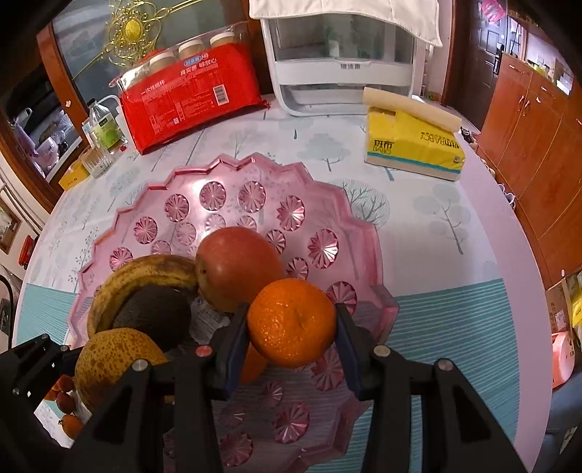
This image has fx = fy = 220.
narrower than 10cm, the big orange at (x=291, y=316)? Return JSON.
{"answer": true}
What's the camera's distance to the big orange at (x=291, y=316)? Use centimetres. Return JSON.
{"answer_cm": 9.3}
